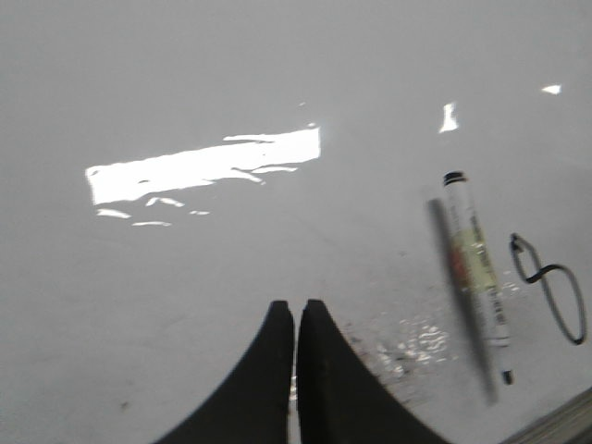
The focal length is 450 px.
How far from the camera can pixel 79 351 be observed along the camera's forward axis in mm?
203

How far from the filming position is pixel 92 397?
0.199m

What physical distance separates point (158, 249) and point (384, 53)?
221 mm

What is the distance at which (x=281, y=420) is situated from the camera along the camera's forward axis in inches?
2.61

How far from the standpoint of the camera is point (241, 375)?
0.079 meters

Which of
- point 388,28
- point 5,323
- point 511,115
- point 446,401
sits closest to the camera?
point 5,323

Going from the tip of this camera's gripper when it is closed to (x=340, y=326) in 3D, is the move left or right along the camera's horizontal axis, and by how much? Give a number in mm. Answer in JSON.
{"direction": "right", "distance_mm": 25}

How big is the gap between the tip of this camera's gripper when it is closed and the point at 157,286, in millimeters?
128

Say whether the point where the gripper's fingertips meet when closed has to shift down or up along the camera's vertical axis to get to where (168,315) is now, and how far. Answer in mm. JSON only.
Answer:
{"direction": "down", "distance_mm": 21}

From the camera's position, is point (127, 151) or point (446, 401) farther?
point (446, 401)

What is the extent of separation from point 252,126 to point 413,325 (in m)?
0.154

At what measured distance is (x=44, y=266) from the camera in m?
0.211

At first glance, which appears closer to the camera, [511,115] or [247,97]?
[247,97]

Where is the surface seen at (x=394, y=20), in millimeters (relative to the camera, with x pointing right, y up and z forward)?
(77, 143, 360)

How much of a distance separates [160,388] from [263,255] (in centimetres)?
8.1

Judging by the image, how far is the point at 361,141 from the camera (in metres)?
0.303

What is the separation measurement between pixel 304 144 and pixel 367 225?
6.4 centimetres

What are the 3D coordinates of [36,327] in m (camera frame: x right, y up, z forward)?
(-0.114, -0.054, 0.201)

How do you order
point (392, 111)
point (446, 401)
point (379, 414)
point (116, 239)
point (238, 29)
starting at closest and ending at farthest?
point (379, 414)
point (116, 239)
point (446, 401)
point (238, 29)
point (392, 111)

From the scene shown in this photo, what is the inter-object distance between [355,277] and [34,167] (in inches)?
7.02

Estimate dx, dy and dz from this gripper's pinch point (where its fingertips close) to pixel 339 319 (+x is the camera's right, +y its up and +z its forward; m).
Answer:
(0.025, -0.032, 0.138)

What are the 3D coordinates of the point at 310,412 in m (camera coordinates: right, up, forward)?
(0.003, -0.038, 0.084)

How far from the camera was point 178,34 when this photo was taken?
0.924 ft

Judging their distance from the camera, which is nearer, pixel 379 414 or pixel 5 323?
pixel 379 414

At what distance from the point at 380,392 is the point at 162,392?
16.3 centimetres

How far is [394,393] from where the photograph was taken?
0.256 meters

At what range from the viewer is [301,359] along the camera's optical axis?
0.317ft
